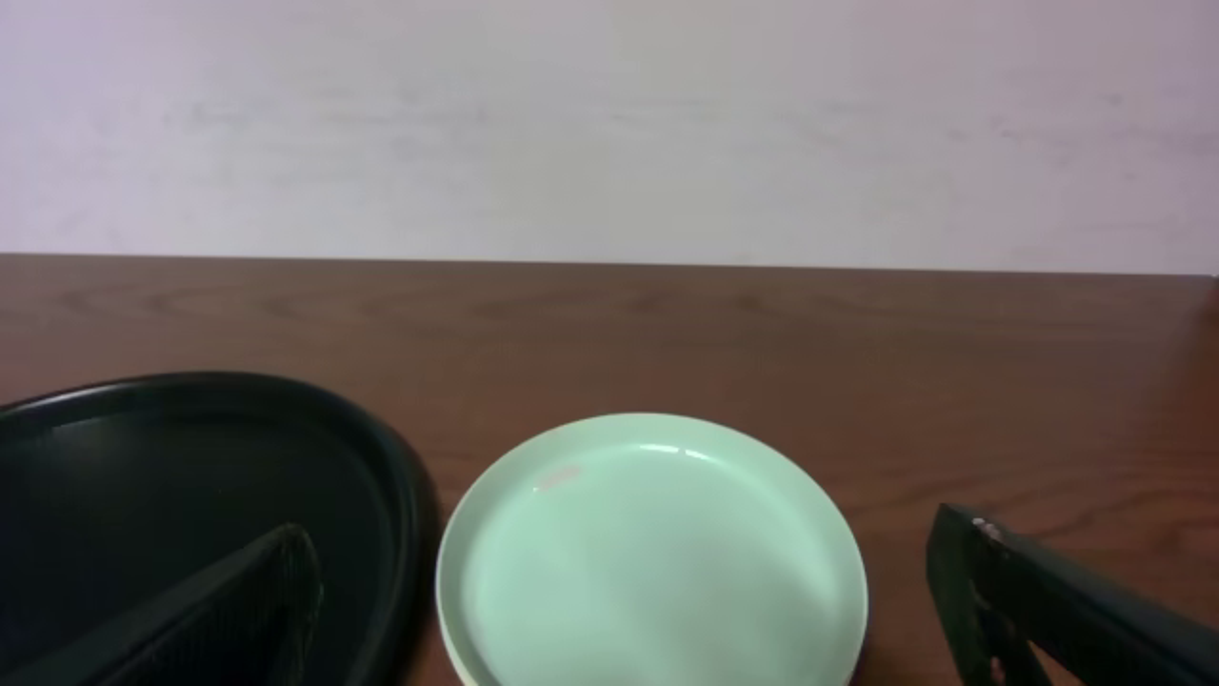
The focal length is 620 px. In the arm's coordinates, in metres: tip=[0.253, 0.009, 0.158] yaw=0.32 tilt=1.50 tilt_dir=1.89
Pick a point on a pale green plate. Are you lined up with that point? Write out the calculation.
Pale green plate: pixel (648, 553)
Going straight down, the gripper lands: below the picture
Offset right in the picture ≈ 0.020 m
Offset up in the picture ≈ 0.145 m
Picture right, in the arm's axes = (cos(yaw), sin(yaw)) = (cos(0.32), sin(0.32)) = (0.949, 0.315)
Picture up, in the arm's axes = (-sin(yaw), cos(yaw)) = (-0.315, 0.949)
Move = offset right × picture right + offset up × picture up = 0.020 × (0.949, 0.315) + 0.145 × (-0.315, 0.949) = (-0.027, 0.144) m
Goal = tip + move = (0.253, 0.009) + (-0.027, 0.144) = (0.226, 0.153) m
Length of the move = √((-0.027)² + 0.144²) = 0.147 m
Lined up (within 0.02 m)? 0.147 ≥ 0.02, so no
